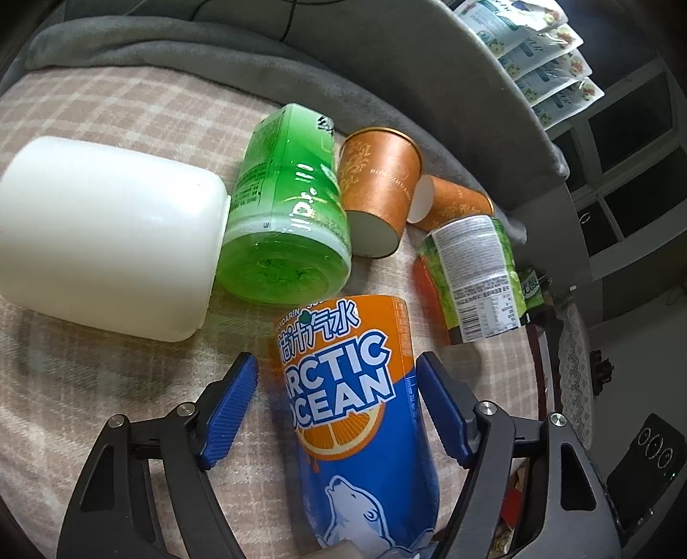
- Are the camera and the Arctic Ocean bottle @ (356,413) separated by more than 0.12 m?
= No
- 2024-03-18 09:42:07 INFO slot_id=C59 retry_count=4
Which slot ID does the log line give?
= Slot C59
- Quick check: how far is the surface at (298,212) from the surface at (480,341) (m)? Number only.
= 0.256
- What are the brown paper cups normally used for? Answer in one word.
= Drinking
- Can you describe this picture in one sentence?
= A gripper with blue pads is positioned around an orange and blue Arctic Ocean drink container on a plaid fabric surface, with other bottles and two brown paper cups nearby.
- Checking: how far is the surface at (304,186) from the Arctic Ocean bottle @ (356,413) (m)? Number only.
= 0.094
